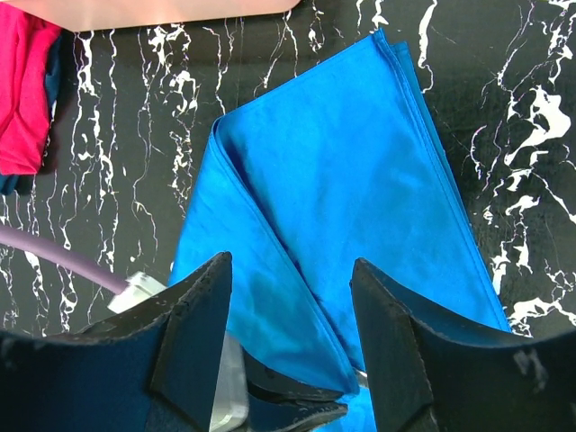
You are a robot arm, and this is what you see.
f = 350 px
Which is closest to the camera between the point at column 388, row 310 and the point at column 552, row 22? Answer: The point at column 388, row 310
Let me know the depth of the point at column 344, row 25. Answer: 29.5cm
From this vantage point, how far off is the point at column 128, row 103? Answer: 37.2cm
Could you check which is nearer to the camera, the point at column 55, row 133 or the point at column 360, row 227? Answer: The point at column 360, row 227
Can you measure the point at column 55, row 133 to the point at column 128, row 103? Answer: 11.3cm
